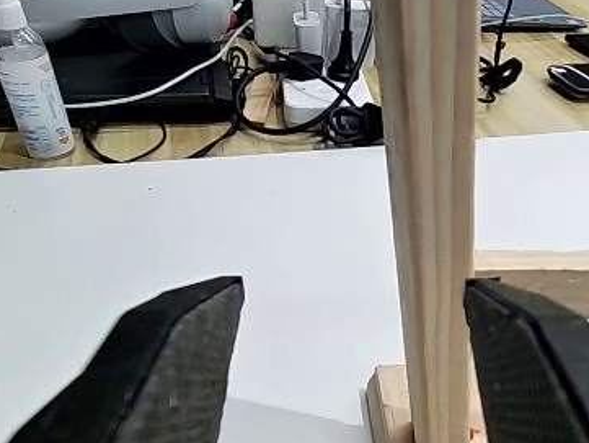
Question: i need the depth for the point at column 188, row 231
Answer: 378 mm or so.

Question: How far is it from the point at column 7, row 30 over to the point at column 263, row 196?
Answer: Just about 214 mm.

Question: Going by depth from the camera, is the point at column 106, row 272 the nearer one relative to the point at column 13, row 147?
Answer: Yes

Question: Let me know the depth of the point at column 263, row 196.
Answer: Looks like 413 mm.

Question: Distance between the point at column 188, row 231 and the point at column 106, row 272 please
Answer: They're about 63 mm apart.

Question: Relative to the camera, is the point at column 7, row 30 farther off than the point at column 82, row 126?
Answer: No

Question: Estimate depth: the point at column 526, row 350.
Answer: Its depth is about 66 mm.

